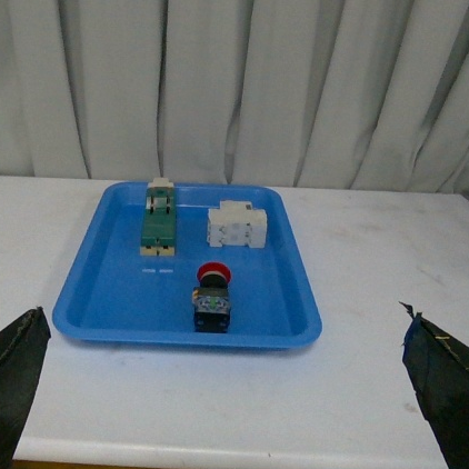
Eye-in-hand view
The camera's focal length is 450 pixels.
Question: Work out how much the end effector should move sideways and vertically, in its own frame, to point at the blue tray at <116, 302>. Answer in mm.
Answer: left 79 millimetres, down 254 millimetres

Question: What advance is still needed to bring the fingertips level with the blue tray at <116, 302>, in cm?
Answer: 30.1 centimetres

